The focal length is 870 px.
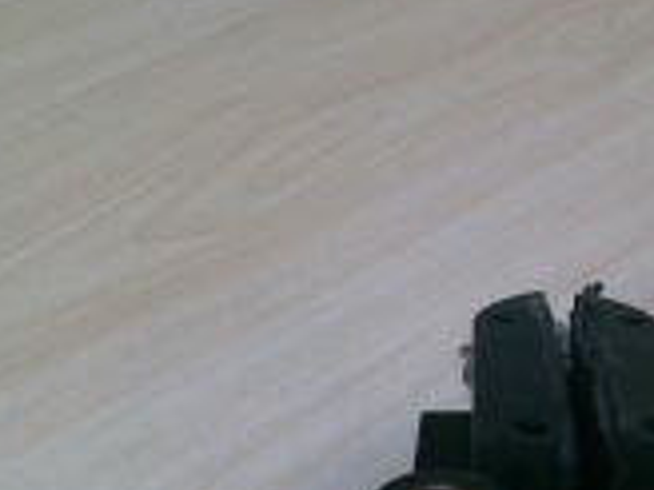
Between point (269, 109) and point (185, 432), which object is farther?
point (269, 109)

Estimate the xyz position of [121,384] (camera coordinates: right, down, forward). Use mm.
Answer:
(-39, 27, 174)

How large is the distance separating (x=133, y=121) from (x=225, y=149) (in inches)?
0.98

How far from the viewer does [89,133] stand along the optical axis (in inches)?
8.55

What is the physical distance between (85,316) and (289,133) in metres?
0.06

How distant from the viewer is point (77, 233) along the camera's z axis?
199 mm

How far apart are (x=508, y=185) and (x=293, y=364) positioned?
63 millimetres

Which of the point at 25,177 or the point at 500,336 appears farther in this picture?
the point at 25,177

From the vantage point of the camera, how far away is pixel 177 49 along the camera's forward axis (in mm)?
231

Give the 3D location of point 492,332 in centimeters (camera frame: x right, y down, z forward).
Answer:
(1.9, 1.0, 9.7)

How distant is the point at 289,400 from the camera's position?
0.17 m

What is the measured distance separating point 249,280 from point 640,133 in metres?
0.10

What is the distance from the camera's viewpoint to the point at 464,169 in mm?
195

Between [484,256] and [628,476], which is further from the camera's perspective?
[484,256]

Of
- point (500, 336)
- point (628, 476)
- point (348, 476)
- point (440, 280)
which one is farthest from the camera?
point (440, 280)

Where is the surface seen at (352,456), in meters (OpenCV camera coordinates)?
(0.005, 0.039, 0.158)

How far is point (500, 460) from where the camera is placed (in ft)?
0.25

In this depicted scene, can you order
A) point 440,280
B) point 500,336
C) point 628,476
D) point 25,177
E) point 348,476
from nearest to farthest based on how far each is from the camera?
1. point 628,476
2. point 500,336
3. point 348,476
4. point 440,280
5. point 25,177

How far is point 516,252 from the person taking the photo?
179mm

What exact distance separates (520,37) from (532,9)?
0.01m

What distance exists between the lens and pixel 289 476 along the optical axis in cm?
15.7

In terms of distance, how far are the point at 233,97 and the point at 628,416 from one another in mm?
159

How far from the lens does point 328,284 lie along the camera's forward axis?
182 millimetres
